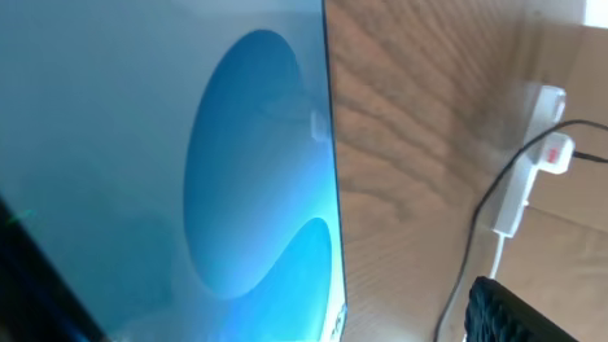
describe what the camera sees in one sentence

A close, tilted view of a lit screen with blue rounded shapes, next to a brown wood-grain surface, with a white power strip and a dark cable on the right.

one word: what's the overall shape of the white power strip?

Rectangular

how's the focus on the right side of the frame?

Soft and blurry

What's the front-to-back distance from the surface at (211, 200) to the surface at (459, 152), relative to the camera? Round it.

7 inches

What depth does the camera see the screen located at (182, 153) at? Round it.

3 inches

How far off is the screen located at (182, 153) from the surface at (585, 307)? Round it.

39 inches

